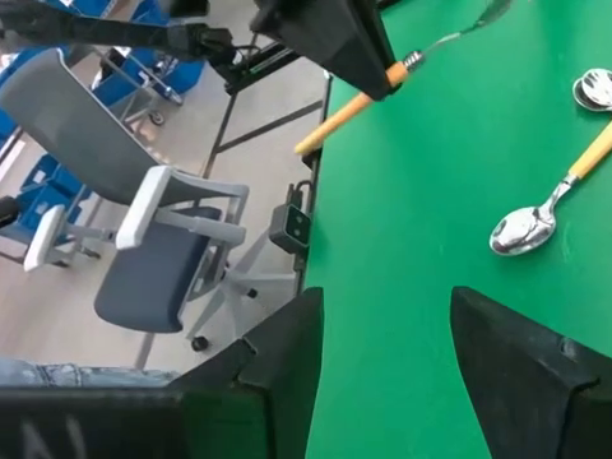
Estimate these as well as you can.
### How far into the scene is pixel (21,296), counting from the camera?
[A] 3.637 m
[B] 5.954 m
A

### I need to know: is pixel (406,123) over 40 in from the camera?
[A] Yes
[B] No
B

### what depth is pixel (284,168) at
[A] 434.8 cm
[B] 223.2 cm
B

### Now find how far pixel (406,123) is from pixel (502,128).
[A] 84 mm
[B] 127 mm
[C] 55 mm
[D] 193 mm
B

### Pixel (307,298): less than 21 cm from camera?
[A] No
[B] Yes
B

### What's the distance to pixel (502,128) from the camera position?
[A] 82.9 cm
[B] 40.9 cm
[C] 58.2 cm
B

